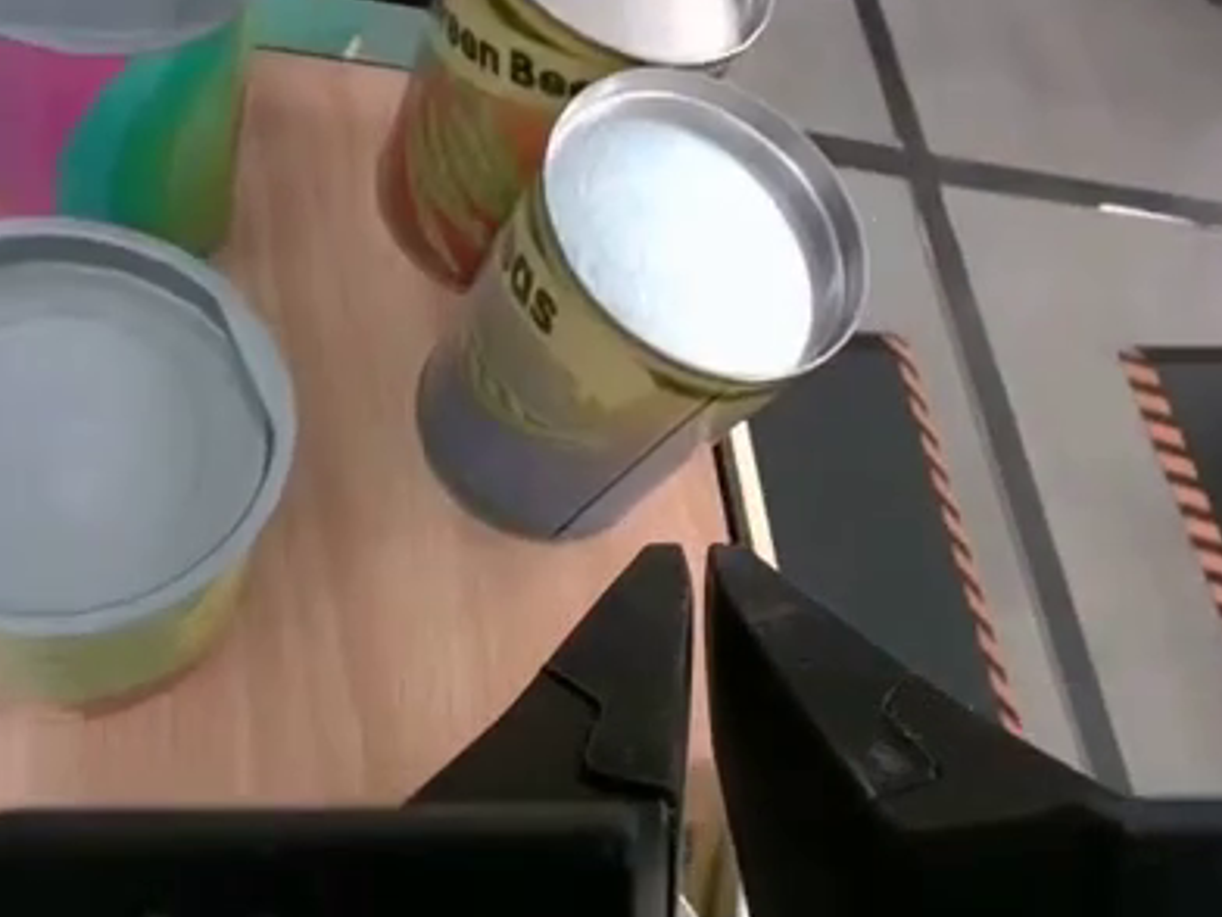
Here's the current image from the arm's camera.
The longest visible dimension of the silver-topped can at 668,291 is 11.0 cm.
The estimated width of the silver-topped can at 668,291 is 6.0 cm.
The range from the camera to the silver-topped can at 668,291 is 18.1 cm.
